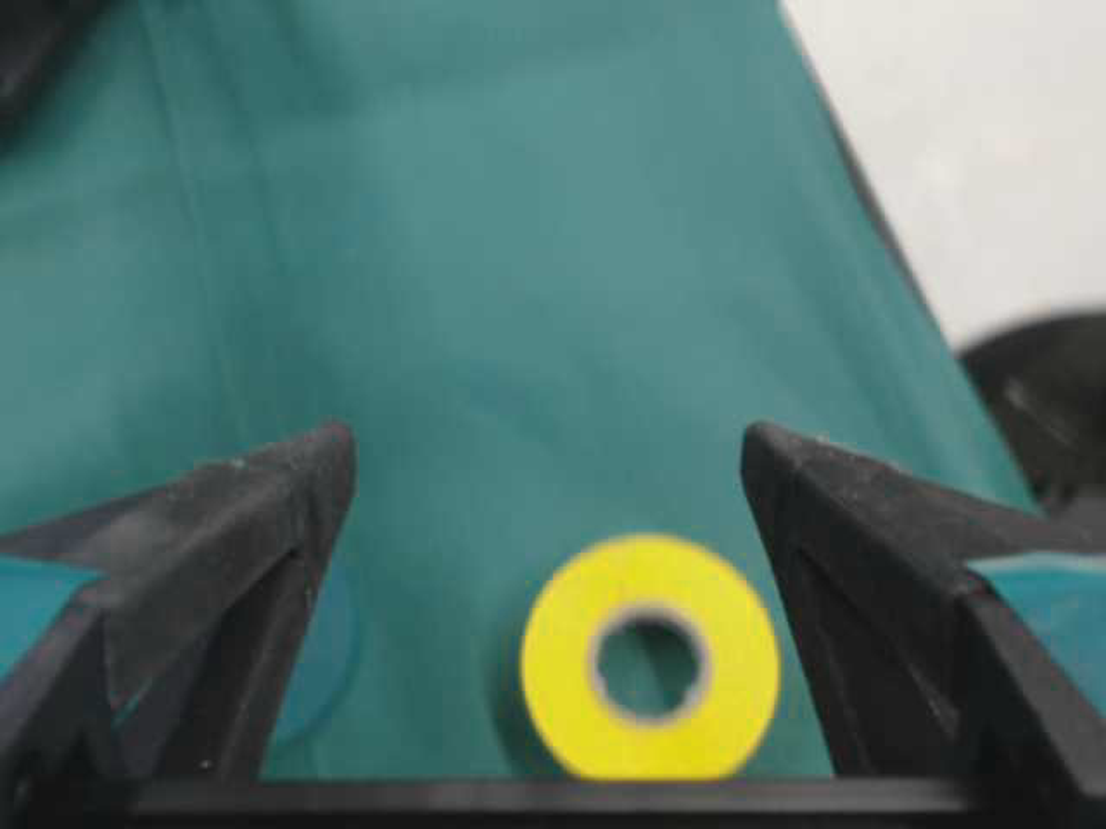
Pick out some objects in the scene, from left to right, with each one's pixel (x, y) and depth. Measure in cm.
- blue round object: [327, 655]; 33.2 cm
- yellow tape roll: [724, 717]; 32.0 cm
- black round object: [1044, 382]; 67.7 cm

